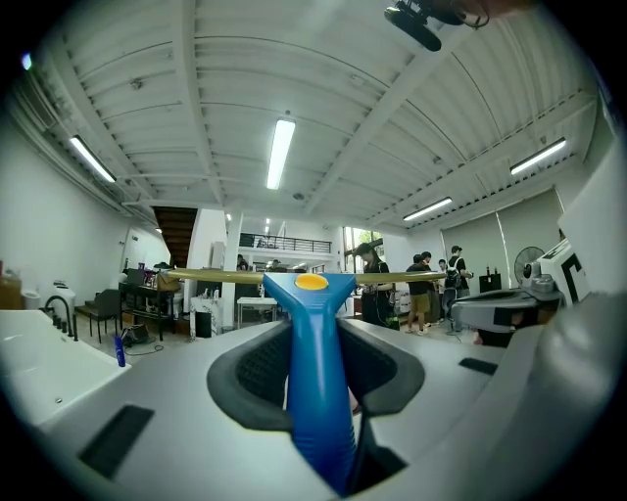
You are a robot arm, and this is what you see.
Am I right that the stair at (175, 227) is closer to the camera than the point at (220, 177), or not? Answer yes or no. no
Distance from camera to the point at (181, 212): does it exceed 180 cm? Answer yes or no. yes
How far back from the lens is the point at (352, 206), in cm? That's 377 cm.
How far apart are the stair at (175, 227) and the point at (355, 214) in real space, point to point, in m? I'd say 5.24 m.
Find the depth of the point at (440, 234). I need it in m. 3.83 m, roughly.
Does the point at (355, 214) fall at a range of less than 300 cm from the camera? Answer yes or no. no
